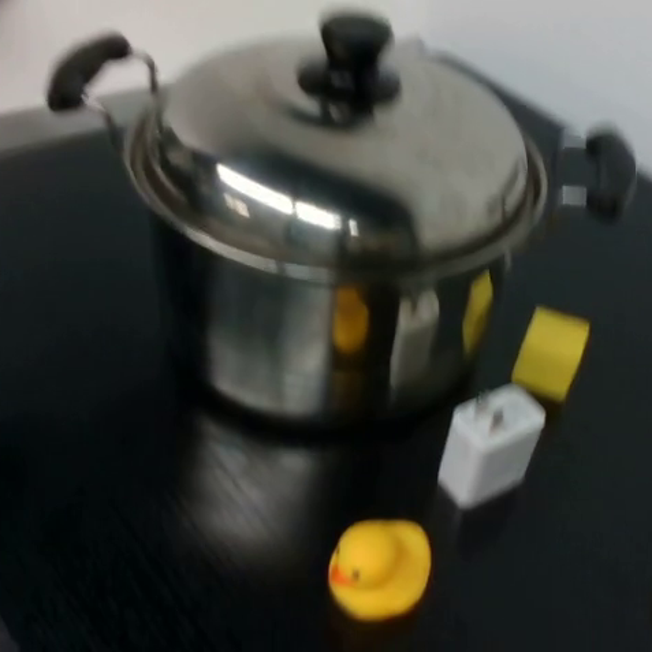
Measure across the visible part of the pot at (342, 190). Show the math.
Physical size: about 23.2 cm
Opposite edges: (251, 45), (434, 400)
Apparent size = sqrt((434 - 251)^2 + (400 - 45)^2) = 399 px
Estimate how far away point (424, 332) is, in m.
0.45
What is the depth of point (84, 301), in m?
0.54
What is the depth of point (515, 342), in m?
0.57
